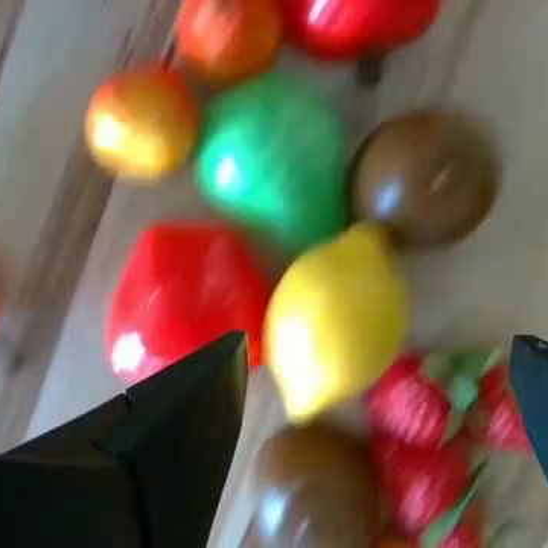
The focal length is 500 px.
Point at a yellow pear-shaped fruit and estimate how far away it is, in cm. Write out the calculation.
Position in the image: (340, 305)
Edge pixels: (269, 357), (403, 283)
Span in pixels = sqrt((403 - 269)^2 + (357 - 283)^2) = 153 px
Physical span: about 4.9 cm
Distance = focal length * physical span / span in pixels = 500 * 4.9 / 153 = 16.0 cm
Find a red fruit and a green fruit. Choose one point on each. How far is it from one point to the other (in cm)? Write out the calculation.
Red fruit: pixel (343, 29), depth: about 14.9 cm
Green fruit: pixel (273, 139), depth: about 15.0 cm
Difference in the image plane: about 4.0 cm
Depth difference = 15.0 - 14.9 = 0.1 cm
Total distance = sqrt(difference in the image plane^2 + depth difference^2) = sqrt(4.0^2 + 0.1^2) = 4.0 cm
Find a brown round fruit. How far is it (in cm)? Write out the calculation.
Position in the image: (425, 168)
Edge pixels: (353, 178), (497, 178)
Span in pixels = 497 - 353 = 144 px
Physical span: about 4.6 cm
Distance = focal length * physical span / span in pixels = 500 * 4.6 / 144 = 16.0 cm
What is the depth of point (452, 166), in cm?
15.0
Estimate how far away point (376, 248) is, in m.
0.15
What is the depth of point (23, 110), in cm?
16.1
